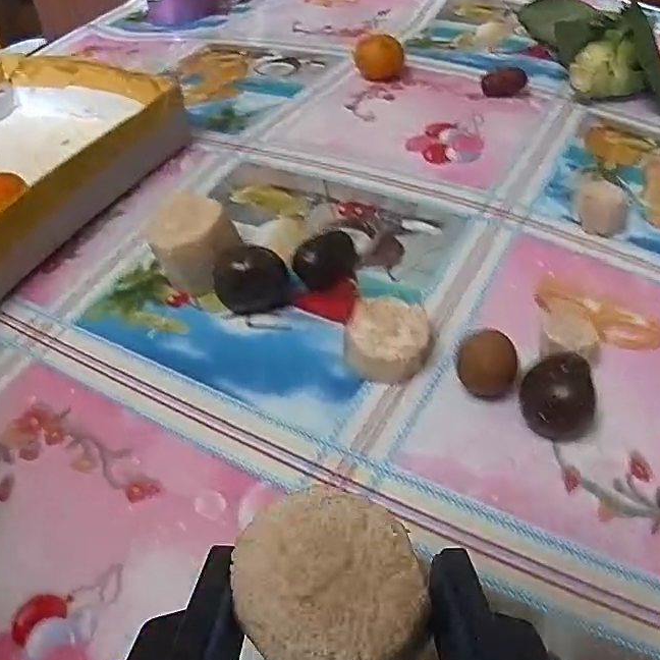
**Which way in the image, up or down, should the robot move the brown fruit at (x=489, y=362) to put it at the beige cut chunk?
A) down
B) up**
A)

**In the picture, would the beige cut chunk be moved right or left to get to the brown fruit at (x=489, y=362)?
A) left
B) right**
B)

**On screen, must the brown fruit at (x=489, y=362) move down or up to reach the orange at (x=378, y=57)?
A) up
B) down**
A)

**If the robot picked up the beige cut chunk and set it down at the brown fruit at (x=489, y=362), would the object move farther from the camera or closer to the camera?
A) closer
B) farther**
B)

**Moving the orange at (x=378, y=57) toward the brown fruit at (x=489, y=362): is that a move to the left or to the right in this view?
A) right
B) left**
A)

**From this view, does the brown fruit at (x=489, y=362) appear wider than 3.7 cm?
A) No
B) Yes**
A)

